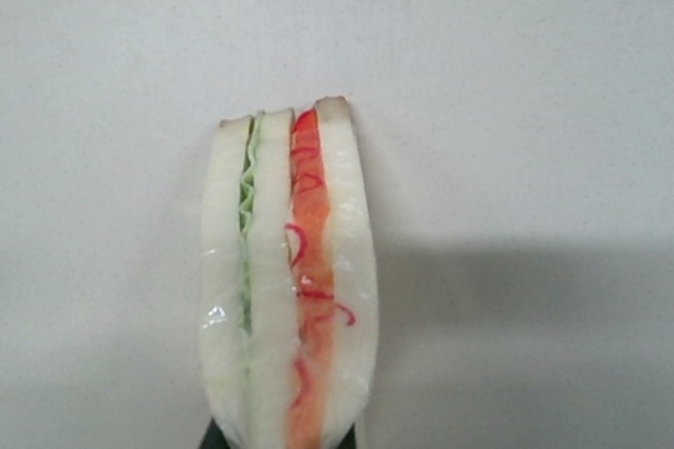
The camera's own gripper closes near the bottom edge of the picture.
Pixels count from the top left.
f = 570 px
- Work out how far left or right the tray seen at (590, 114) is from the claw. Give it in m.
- right 0.104 metres
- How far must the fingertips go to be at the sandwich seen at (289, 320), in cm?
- 4.4 centimetres
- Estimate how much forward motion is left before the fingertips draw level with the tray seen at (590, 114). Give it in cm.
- 5.2 centimetres
